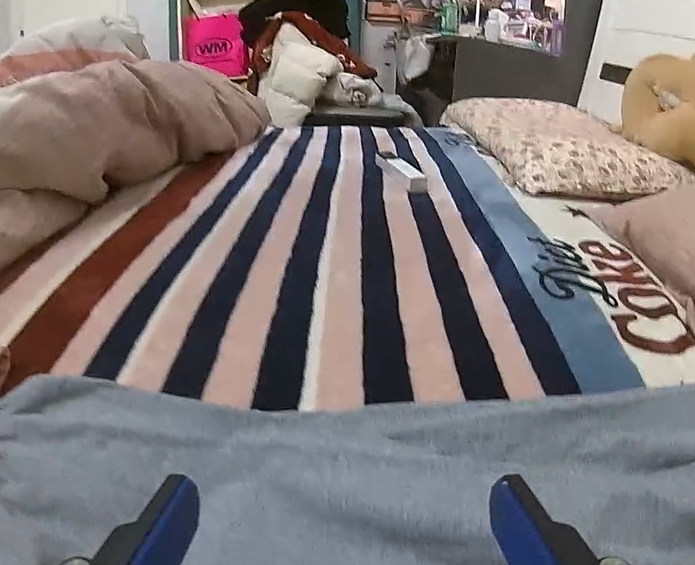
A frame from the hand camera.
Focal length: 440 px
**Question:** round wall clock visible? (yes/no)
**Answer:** No.

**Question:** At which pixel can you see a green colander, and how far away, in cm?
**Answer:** Not in view.

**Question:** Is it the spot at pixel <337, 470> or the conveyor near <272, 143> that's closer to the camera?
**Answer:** Not visible.

